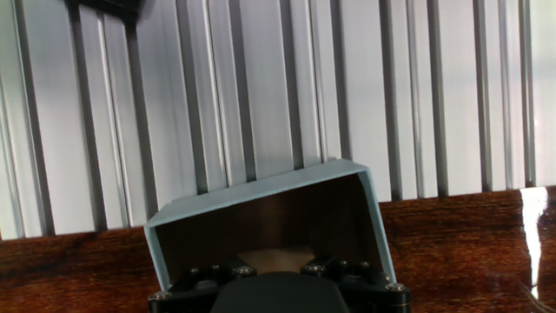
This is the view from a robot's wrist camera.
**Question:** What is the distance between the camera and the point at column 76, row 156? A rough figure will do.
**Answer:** 305mm

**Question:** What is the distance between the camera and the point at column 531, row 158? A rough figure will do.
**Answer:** 342mm

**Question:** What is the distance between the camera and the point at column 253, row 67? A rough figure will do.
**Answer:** 312mm

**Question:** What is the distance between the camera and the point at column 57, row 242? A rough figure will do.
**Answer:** 307mm

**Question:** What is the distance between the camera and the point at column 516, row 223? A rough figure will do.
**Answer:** 345mm

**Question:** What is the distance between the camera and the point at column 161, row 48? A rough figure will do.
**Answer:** 304mm

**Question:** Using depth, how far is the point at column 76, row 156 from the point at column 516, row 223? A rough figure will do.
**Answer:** 371mm

